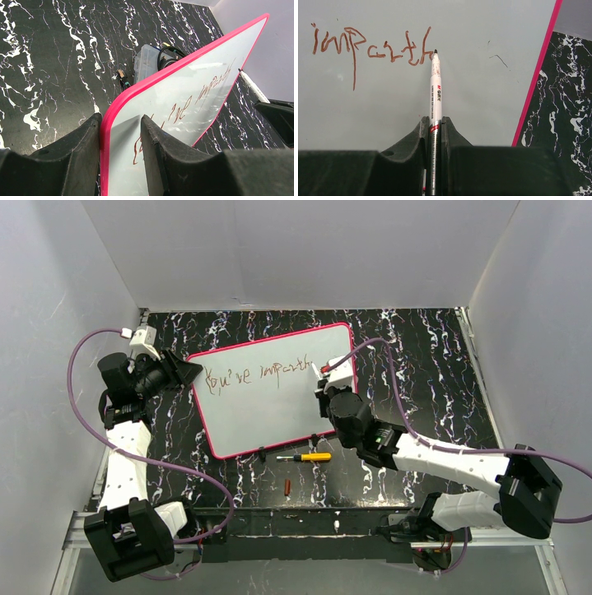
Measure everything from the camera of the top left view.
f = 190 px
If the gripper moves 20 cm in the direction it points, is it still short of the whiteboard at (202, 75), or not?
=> no
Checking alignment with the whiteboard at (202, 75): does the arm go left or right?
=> right
